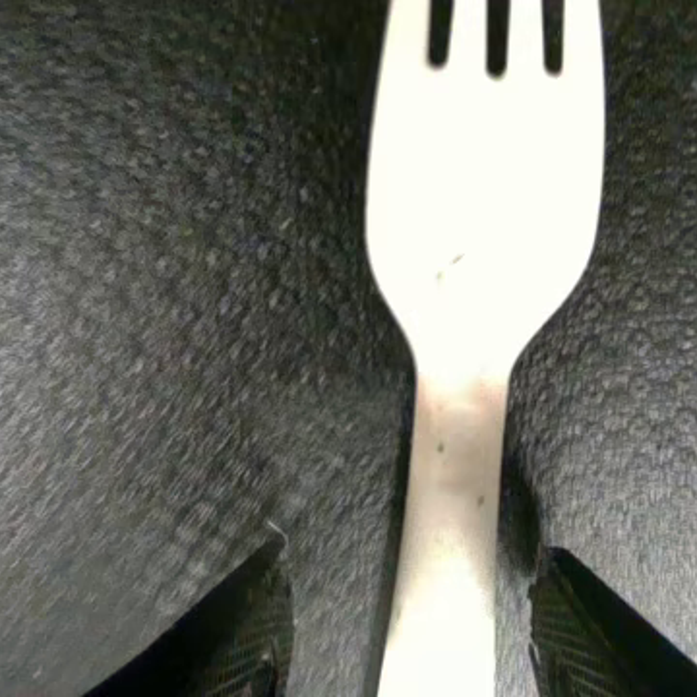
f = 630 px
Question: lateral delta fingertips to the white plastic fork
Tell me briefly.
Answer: About 0.009 m right.

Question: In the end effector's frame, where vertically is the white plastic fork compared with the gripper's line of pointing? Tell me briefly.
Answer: Nudge it 0.058 m up.

